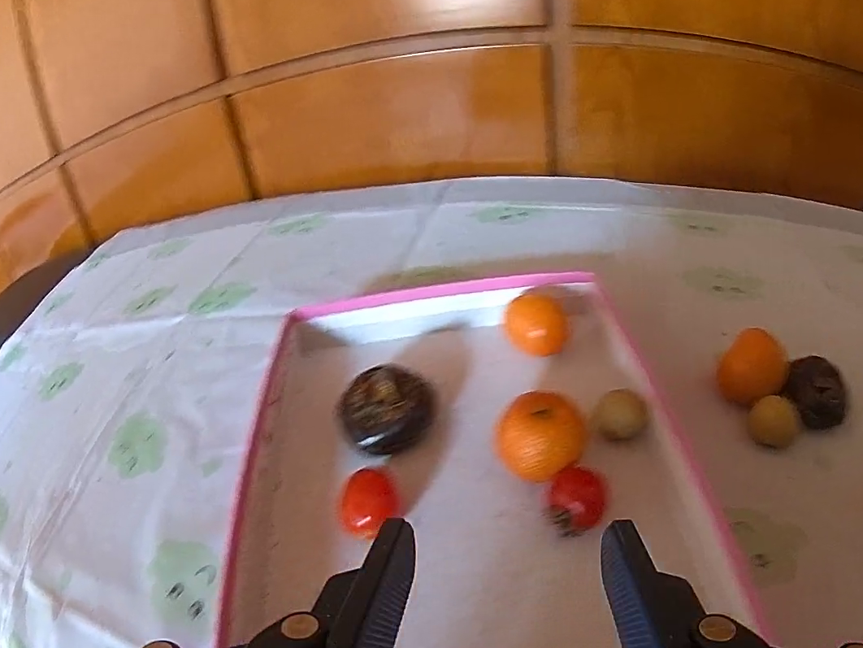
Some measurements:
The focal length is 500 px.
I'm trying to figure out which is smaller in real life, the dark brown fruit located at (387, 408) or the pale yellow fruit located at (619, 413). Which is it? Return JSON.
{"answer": "pale yellow fruit"}
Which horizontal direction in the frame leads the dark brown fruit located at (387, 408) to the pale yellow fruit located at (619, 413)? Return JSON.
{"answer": "right"}
